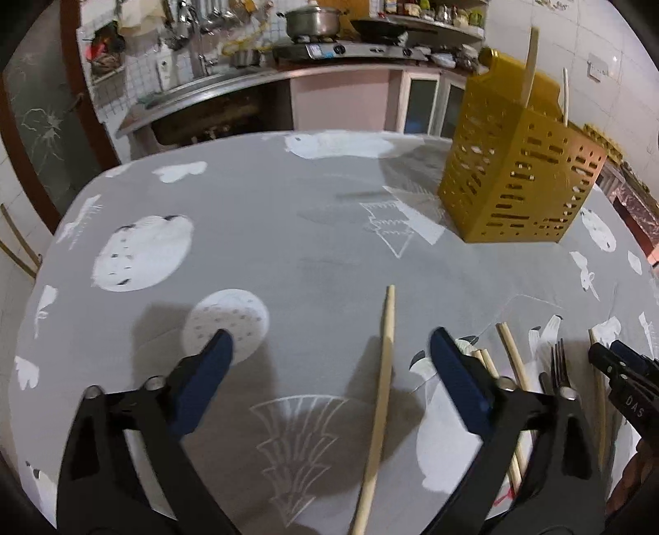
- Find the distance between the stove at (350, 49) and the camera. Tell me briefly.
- 77.5 centimeters from the camera.
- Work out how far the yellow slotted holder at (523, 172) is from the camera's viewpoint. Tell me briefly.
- Maybe 14.0 centimeters.
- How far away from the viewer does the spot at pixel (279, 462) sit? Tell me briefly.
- Looks like 10.2 centimeters.
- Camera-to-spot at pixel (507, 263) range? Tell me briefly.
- Roughly 18.4 centimeters.
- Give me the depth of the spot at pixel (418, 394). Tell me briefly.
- I'd estimate 12.6 centimeters.
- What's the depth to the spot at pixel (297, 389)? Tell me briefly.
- Close to 12.9 centimeters.
